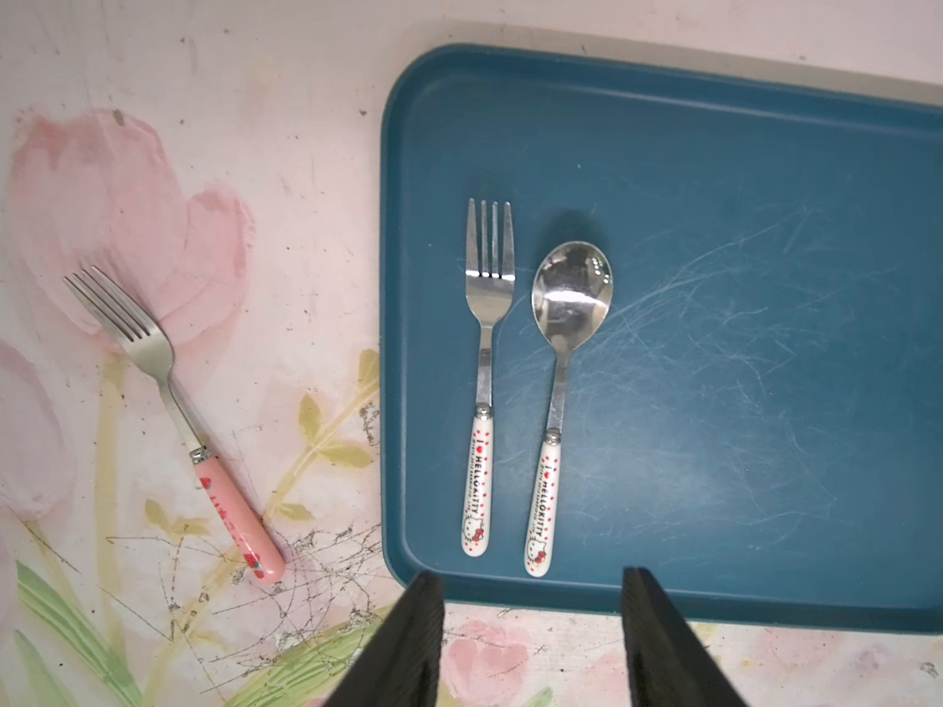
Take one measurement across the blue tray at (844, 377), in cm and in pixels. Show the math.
Physical size ≈ 27.6 cm
Edges: (731, 619), (767, 84)
Apparent size = √((767 − 731)² + (619 − 84)²) = 536 px
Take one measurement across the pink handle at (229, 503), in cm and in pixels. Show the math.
Physical size ≈ 7.9 cm
Edges: (203, 461), (277, 580)
Apparent size = √((277 − 203)² + (580 − 461)²) = 140 px
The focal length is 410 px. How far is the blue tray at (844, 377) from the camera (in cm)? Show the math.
Distance = focal length × physical size ÷ apparent size = 410 × 27.6 ÷ 536 = 21.1 cm
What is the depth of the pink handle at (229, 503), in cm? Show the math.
Distance = focal length × physical size ÷ apparent size = 410 × 7.9 ÷ 140 = 23.1 cm
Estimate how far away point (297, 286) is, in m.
0.20
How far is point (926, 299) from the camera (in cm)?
20.4
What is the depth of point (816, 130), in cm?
18.3
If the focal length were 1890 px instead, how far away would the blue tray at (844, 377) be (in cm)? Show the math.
Distance = focal length × physical size ÷ apparent size = 1890 × 27.6 ÷ 536 = 97.3 cm
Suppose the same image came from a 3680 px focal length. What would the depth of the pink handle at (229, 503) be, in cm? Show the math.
Distance = focal length × physical size ÷ apparent size = 3680 × 7.9 ÷ 140 = 207.7 cm
